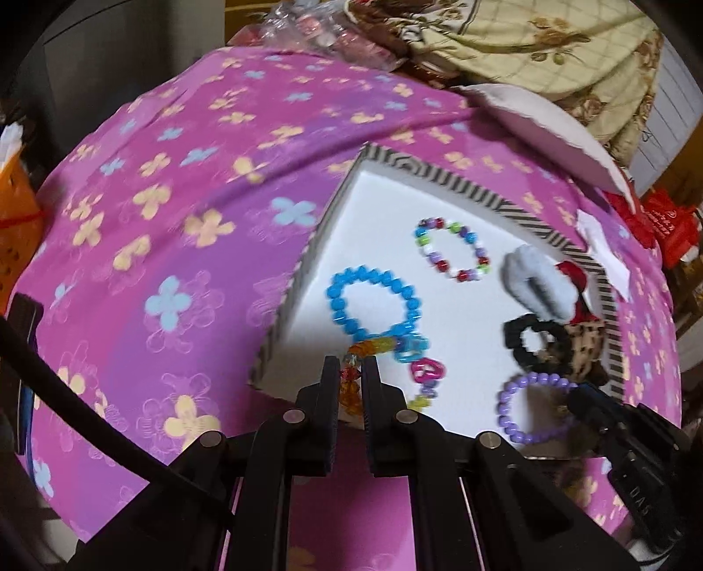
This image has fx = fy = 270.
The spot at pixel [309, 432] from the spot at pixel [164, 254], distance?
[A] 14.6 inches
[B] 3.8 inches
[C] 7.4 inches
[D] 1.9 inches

C

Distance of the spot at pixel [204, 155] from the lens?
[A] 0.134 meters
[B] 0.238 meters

B

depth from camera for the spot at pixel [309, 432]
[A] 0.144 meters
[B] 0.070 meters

B

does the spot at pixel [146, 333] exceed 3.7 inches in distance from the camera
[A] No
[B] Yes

B

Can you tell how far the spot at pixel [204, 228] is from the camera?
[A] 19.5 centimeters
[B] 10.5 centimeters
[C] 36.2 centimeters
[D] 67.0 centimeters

A

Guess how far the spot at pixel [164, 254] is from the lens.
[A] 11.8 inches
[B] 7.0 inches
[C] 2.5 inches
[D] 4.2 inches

B

